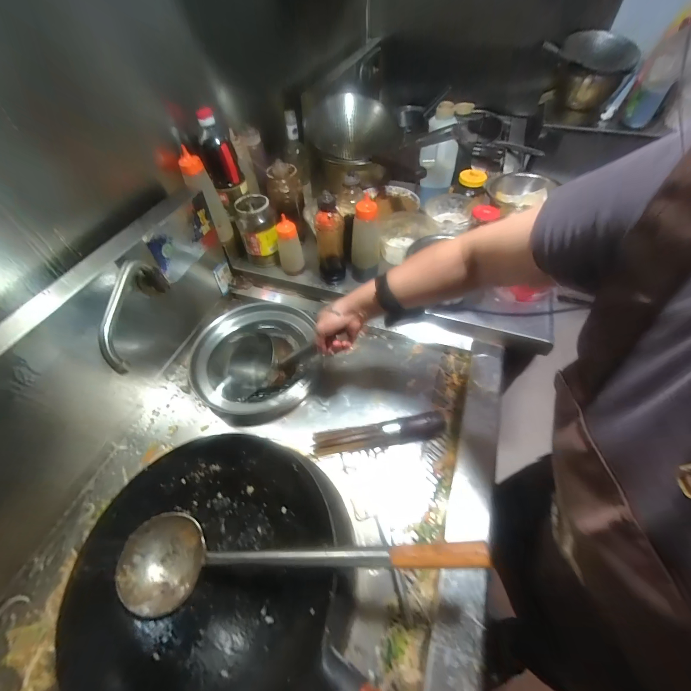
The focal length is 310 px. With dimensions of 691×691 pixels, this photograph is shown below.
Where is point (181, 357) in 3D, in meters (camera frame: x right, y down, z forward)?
(-0.421, 0.031, 0.797)

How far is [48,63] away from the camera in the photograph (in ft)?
2.937

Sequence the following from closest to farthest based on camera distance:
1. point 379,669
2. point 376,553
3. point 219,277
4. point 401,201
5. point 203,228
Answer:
point 376,553 < point 379,669 < point 203,228 < point 219,277 < point 401,201

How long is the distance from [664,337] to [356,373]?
58.6 cm

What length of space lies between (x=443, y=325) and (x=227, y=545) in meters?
0.629

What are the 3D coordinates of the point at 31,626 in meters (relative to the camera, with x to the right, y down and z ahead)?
(-0.500, 0.446, 0.493)

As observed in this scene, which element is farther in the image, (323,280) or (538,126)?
(538,126)

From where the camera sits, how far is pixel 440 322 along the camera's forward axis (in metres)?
0.750

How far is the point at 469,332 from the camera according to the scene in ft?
2.456

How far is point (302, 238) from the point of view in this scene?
0.889 m

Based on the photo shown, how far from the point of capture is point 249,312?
826 millimetres

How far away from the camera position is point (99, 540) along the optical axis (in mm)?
467

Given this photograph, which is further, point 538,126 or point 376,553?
point 538,126

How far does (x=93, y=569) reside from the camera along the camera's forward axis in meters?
0.450

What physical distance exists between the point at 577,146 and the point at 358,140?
954mm

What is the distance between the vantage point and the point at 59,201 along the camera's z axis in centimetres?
102.2

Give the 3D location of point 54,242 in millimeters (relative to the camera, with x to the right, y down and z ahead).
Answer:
(-487, -173, 519)

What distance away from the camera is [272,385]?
70.6cm

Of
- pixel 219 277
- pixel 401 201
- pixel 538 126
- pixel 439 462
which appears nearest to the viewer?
pixel 439 462

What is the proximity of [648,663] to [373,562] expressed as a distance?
0.668 m

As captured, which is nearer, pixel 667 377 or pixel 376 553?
pixel 667 377

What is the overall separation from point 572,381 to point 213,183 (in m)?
0.837

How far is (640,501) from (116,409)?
849 mm
